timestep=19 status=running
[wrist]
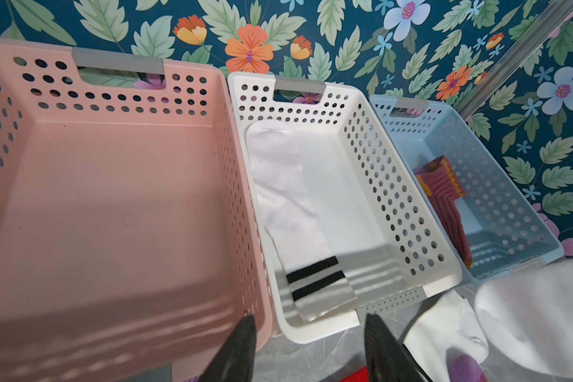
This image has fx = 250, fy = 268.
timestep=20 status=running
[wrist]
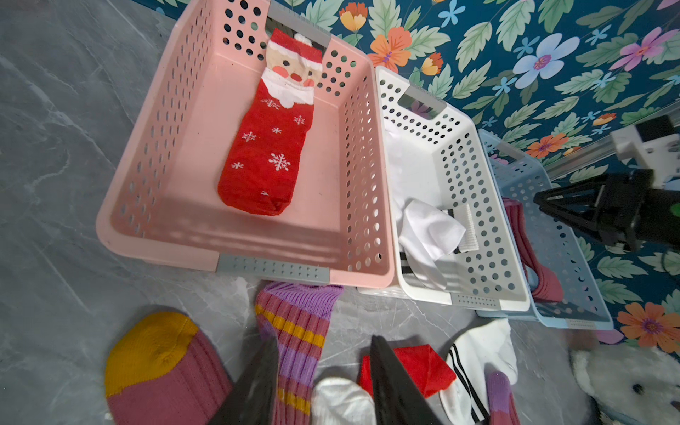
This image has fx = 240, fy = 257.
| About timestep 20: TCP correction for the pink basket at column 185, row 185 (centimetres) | left: 14 and up: 1 |
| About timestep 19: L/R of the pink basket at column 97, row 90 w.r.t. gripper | left |
